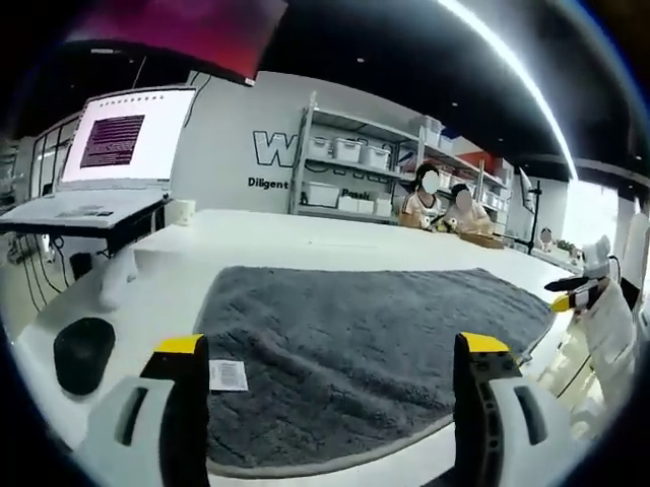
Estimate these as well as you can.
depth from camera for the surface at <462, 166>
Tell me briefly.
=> Somewhere near 3.16 m.
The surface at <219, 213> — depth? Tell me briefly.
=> Close to 0.93 m.
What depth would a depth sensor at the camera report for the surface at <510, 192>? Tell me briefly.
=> 3.68 m from the camera.
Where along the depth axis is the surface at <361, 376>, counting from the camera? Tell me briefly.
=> Maybe 0.16 m.
